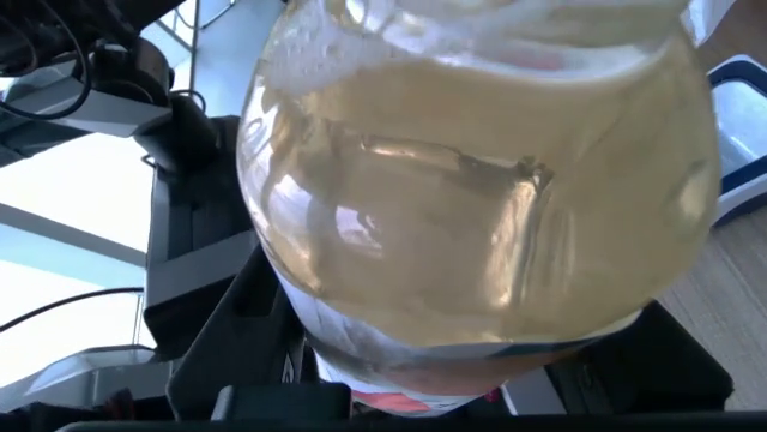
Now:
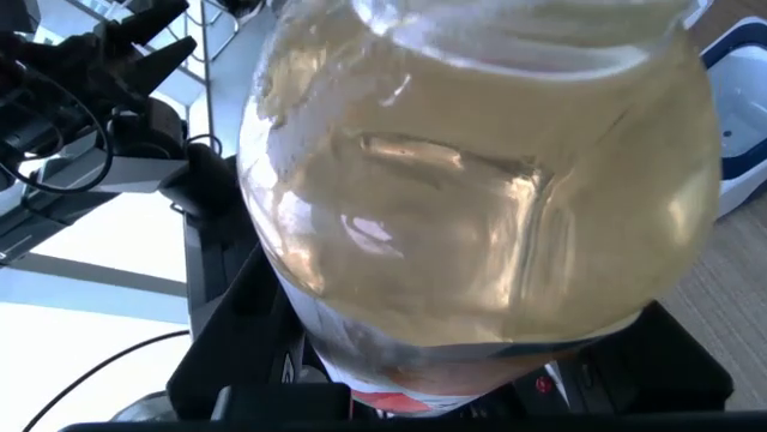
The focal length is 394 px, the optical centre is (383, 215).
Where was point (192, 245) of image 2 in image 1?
[160, 200]
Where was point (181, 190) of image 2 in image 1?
[158, 140]
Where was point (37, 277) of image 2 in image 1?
out of view
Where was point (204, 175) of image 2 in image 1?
[185, 128]
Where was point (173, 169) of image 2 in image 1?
[153, 116]
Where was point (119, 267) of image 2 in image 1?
[69, 222]
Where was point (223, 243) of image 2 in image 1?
[194, 202]
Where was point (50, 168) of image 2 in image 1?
[14, 92]
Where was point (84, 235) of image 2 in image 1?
[35, 183]
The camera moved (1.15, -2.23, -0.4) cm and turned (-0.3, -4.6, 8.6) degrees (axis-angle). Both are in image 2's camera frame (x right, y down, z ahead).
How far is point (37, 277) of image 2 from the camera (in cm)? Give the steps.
Match in image 1: out of view, so can't triangulate
Depth by eye ≈ 140.7 cm
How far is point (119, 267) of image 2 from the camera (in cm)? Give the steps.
Match in image 1: (69, 222)
Lens distortion: small
Without the rotation = (69, 222) rotated by (0.3, 4.6, -8.6) degrees = (122, 262)
Disparity in y = 262 − 267 = -5 px, too small to triangulate
Depth by eye ≈ 166.9 cm
